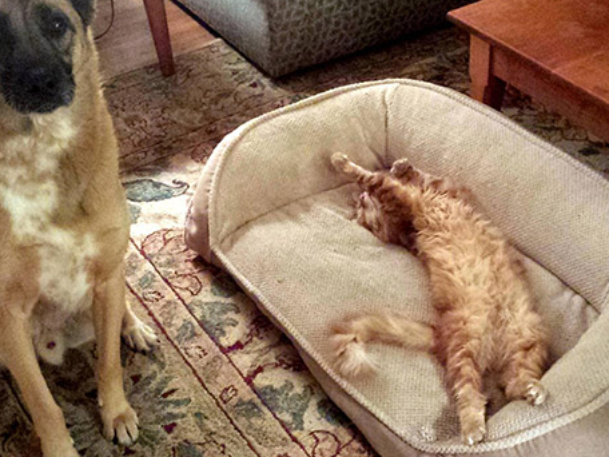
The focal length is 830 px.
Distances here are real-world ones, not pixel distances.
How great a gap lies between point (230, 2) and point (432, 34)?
691mm

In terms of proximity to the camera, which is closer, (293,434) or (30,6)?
(30,6)

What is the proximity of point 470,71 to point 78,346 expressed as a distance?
1157mm

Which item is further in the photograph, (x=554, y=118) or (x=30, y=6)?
(x=554, y=118)

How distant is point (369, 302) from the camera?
1727mm

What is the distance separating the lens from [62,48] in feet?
4.19

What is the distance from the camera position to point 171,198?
2195 mm

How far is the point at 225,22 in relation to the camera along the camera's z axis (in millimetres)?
2742

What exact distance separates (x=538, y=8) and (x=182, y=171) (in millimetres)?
1008

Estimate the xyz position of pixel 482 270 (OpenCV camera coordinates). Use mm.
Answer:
(362, 86, 1705)

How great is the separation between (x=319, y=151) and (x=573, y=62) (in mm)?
601

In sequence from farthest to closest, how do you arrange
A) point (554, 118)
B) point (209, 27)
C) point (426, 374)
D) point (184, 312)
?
point (209, 27), point (554, 118), point (184, 312), point (426, 374)

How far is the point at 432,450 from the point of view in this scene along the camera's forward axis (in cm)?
141

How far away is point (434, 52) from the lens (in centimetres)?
272

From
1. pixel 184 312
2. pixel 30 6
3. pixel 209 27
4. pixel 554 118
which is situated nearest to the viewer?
pixel 30 6

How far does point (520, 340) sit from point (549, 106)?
601mm

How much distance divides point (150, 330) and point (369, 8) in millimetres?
1341

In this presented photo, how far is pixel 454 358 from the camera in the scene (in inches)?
60.9

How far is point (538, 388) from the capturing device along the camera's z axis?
4.69 feet

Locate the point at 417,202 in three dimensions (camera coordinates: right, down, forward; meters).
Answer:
(0.25, -0.06, 1.86)

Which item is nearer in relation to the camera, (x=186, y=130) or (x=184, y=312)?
(x=184, y=312)

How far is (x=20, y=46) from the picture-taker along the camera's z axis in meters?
1.23

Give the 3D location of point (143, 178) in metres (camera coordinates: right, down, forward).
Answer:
(-0.44, -0.14, 2.26)
